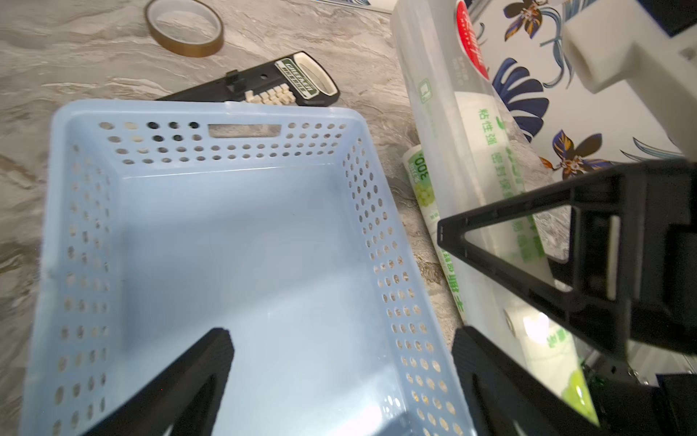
You're trying to reach the light-blue basket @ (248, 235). Move left or right?
[A] right
[B] left
B
Please report the distance between the lens and the light-blue basket.
[A] 26.0 cm
[B] 12.2 cm
A
